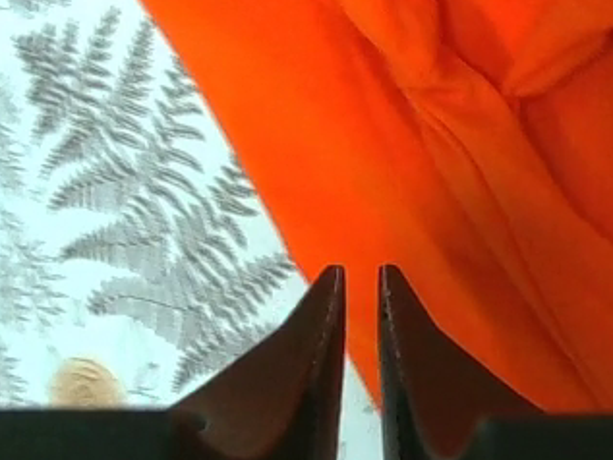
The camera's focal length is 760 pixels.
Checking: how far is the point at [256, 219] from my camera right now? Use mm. 225mm
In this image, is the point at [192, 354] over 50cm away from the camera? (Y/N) N
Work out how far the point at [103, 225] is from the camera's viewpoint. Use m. 0.263m
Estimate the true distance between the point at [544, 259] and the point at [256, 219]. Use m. 0.093m
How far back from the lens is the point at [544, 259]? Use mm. 161mm
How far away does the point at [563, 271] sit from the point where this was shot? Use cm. 15.9cm
